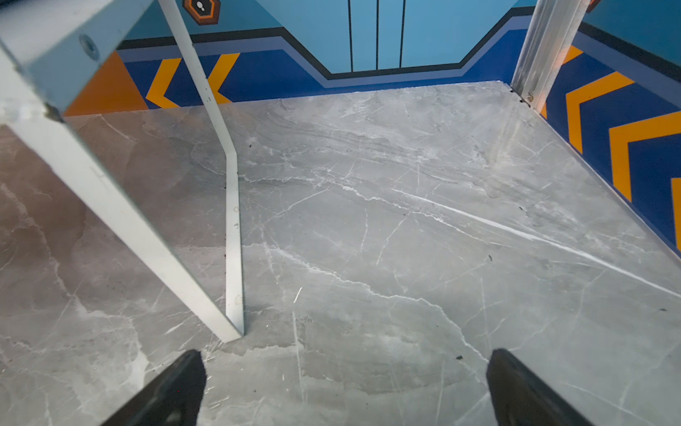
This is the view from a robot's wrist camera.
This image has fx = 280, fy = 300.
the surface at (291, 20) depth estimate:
0.371 m
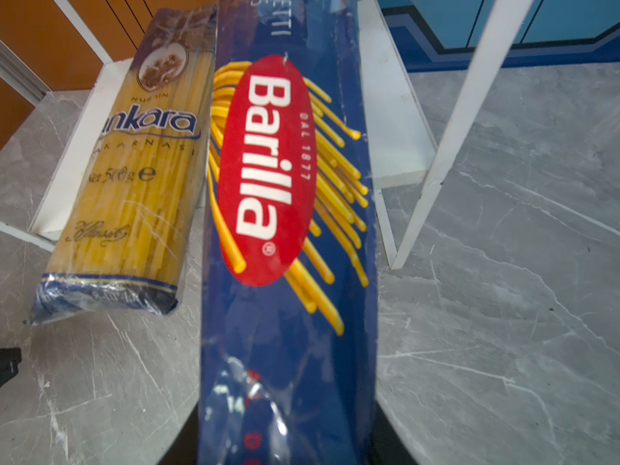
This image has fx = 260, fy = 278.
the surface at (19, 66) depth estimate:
0.544 m
